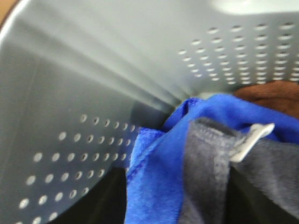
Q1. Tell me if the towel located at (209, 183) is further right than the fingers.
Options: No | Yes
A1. Yes

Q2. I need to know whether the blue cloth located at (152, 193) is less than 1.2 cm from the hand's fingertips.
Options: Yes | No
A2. No

